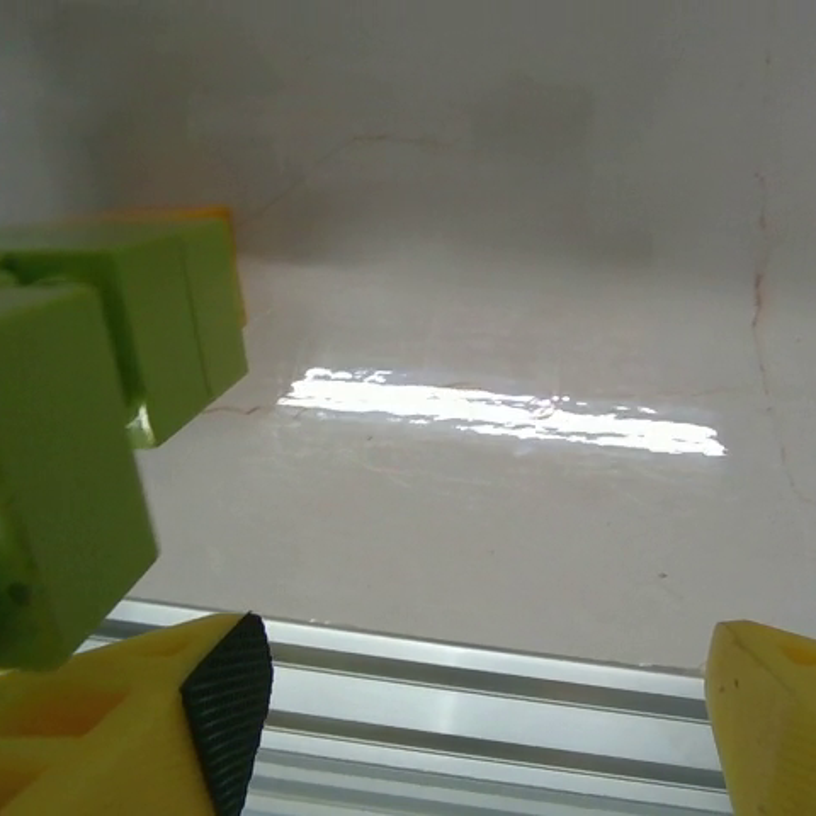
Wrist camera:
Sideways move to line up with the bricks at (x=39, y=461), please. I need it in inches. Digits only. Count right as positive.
-1.9
